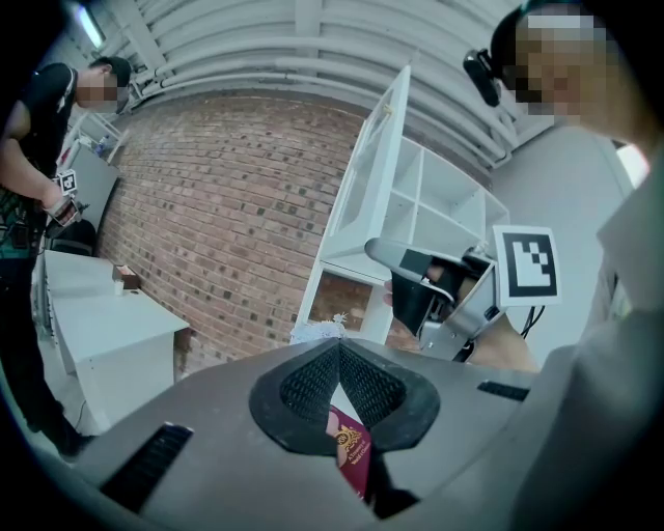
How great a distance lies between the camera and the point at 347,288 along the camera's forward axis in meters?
0.774

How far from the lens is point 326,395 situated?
87 mm

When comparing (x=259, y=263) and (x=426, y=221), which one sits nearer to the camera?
(x=426, y=221)

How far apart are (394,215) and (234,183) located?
878 millimetres

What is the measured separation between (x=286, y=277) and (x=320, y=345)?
697 mm

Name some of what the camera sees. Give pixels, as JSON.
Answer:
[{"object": "maroon booklet", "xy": [352, 455]}]

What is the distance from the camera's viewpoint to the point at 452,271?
0.427 feet

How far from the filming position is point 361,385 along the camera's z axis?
8.0 cm

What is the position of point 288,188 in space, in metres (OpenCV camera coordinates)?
(-0.244, -0.407, 0.792)

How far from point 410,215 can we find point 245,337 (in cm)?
95.5

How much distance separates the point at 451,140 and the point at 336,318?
1.673 meters

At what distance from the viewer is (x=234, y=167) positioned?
761 millimetres

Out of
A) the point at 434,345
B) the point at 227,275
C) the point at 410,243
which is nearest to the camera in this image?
the point at 434,345

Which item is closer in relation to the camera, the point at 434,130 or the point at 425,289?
the point at 425,289

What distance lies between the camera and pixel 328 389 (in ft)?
0.294

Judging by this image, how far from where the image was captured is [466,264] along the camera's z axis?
0.384ft

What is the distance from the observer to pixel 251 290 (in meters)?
0.728

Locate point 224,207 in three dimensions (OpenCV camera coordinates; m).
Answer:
(-0.604, -0.303, 0.740)
